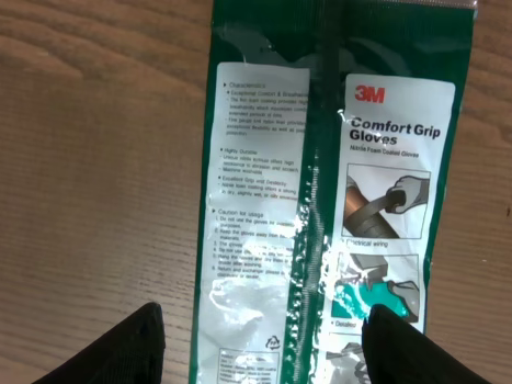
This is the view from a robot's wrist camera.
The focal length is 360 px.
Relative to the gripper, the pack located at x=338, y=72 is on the right.
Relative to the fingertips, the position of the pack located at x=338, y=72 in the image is higher.
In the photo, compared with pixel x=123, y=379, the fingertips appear higher.
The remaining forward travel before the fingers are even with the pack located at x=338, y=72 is 12.3 centimetres.
